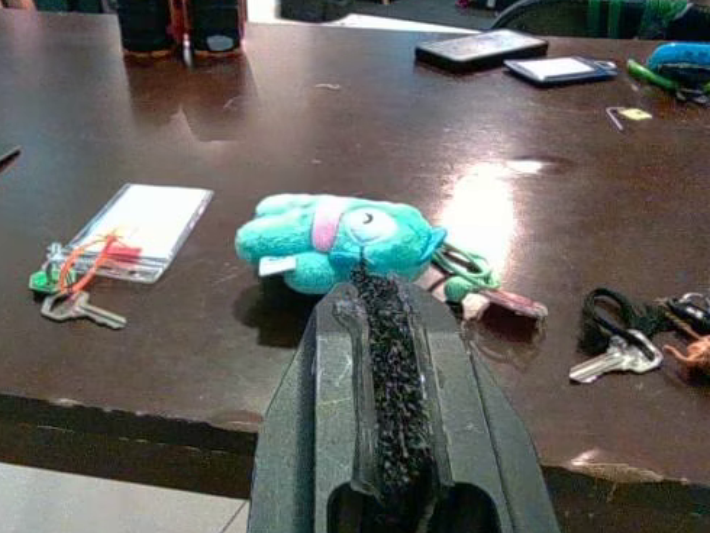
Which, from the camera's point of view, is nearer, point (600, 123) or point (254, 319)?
point (254, 319)

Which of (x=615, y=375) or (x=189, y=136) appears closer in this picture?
(x=615, y=375)

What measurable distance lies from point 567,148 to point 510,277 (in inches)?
8.35

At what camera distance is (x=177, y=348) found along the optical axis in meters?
0.27

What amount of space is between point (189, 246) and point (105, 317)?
7.3 cm

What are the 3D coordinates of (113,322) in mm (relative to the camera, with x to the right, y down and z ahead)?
(-118, 27, 281)

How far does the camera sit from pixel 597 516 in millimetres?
237

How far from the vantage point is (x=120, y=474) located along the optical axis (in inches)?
9.78

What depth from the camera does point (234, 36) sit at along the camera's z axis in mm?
684

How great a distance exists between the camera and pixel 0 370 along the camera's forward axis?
0.824 ft

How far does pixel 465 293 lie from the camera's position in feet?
0.98

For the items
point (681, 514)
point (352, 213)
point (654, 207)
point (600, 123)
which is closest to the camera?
point (681, 514)

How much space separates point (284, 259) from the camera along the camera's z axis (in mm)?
275

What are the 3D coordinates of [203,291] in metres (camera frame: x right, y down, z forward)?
(-0.080, 0.014, 0.306)

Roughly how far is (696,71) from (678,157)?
198mm

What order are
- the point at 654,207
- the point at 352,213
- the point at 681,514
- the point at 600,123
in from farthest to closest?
the point at 600,123 → the point at 654,207 → the point at 352,213 → the point at 681,514

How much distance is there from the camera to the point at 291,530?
6.5cm

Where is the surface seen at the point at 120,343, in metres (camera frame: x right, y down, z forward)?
(-0.109, 0.036, 0.270)

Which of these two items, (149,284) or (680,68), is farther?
(680,68)

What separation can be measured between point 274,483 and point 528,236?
321mm

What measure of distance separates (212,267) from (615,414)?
20.7cm

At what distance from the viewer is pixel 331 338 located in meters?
0.09

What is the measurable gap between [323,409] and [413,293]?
0.03m
